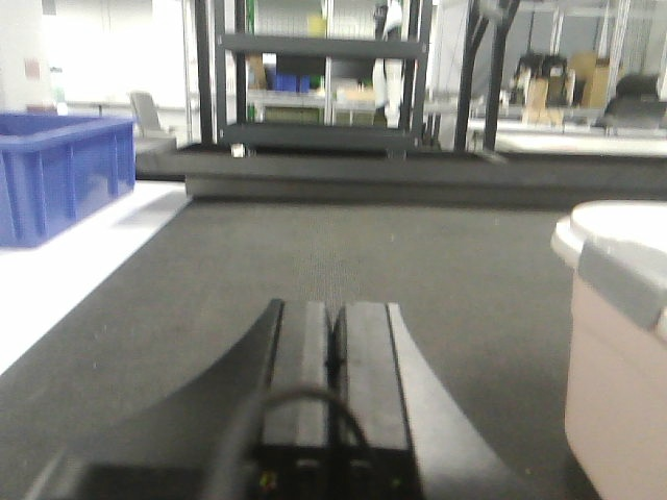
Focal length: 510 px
Which of the point at column 648, row 394 and the blue bin seen at column 63, row 172 is the camera farther from? -> The blue bin seen at column 63, row 172, I'd say.
Depth reading at the point at column 49, row 219? -> About 77.1 centimetres.
How far is it from the blue bin seen at column 63, row 172 over to the point at column 126, row 434? -> Around 82.7 centimetres.
Estimate the distance between the camera and the point at column 413, row 279. -> It's 62.6 centimetres away.
Depth to the point at column 258, row 255, please. -> It's roughly 70.4 centimetres from the lens.
distance from the point at column 258, row 255 to the point at column 413, row 279? -> About 21.3 centimetres.
Depth reading at the point at column 36, row 380? -> The camera is 39.9 centimetres from the point at column 36, row 380.
